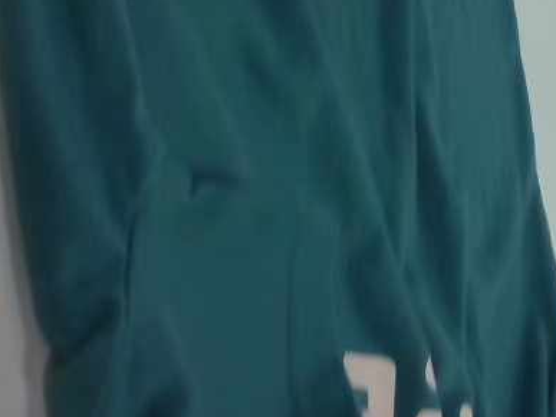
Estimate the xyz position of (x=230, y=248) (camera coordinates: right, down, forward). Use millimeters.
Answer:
(-13, 11, 248)

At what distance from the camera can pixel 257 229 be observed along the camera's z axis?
0.260m

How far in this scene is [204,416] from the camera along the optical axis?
0.220 m

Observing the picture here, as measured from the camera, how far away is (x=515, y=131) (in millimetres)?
568

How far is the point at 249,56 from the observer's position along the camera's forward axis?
0.968 feet

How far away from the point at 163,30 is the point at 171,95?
0.067 feet

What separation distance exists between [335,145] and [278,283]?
74 mm

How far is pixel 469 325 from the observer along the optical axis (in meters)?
0.406

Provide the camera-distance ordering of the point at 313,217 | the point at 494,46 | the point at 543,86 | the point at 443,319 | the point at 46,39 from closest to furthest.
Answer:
the point at 46,39
the point at 313,217
the point at 443,319
the point at 494,46
the point at 543,86

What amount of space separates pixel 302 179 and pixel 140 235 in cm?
9.8

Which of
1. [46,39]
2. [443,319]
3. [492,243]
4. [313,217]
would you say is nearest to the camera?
[46,39]

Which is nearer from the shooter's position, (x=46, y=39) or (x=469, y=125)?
(x=46, y=39)

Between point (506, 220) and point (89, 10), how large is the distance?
1.119ft

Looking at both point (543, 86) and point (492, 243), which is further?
point (543, 86)

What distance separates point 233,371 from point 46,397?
6.0 centimetres

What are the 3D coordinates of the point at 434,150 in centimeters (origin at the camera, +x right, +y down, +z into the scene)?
(7.5, -2.8, 41.4)

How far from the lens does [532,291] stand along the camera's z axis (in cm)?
50.8

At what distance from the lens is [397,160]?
1.253 ft

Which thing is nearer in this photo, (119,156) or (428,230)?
(119,156)

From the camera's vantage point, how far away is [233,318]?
245 millimetres

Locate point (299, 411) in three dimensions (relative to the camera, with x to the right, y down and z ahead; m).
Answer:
(0.007, 0.063, 0.270)

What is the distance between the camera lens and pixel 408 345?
32.9cm

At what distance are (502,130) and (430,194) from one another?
0.550 feet
